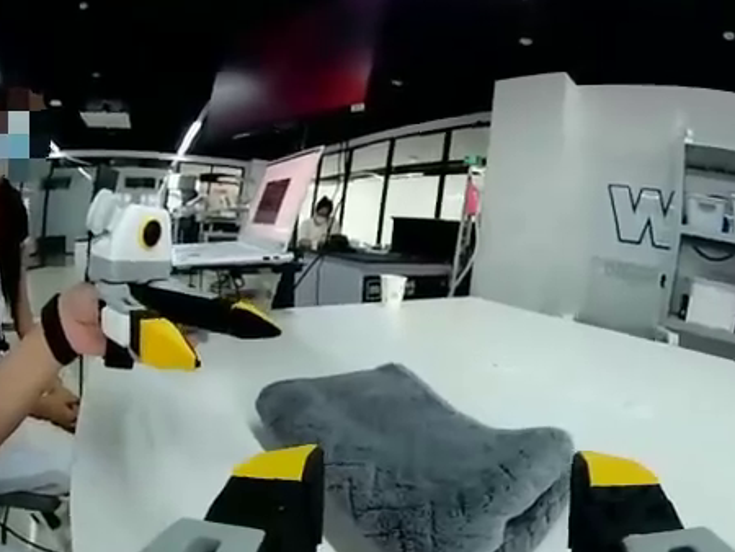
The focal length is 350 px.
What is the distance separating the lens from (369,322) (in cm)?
75.5

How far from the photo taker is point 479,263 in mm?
2831

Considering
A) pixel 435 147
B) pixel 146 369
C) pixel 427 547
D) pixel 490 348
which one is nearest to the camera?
pixel 427 547

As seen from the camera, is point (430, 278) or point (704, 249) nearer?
point (704, 249)

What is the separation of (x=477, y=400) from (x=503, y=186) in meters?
2.61

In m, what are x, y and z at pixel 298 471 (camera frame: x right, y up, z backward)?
(-0.022, -0.053, -0.083)

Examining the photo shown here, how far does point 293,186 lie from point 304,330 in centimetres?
32.8

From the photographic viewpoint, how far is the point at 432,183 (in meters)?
4.13

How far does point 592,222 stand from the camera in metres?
2.27

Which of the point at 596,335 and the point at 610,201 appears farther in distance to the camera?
the point at 610,201

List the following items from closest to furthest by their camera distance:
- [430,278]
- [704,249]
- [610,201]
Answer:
[704,249]
[610,201]
[430,278]

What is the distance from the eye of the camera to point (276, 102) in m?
0.71

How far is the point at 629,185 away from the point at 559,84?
1023mm

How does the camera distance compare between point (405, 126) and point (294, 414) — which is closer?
point (294, 414)

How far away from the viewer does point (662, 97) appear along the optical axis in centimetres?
170.6

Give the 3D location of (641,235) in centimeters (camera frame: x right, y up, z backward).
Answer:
(199.2, 34.0, -195.9)

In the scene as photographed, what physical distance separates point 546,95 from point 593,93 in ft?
1.48

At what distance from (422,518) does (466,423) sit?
138mm

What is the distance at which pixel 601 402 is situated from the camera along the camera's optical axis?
0.38 m

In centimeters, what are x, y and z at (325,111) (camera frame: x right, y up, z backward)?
(-9.5, 32.5, -63.2)

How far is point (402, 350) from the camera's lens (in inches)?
22.83

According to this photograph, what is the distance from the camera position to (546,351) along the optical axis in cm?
61.2

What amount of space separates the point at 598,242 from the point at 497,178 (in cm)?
99.9
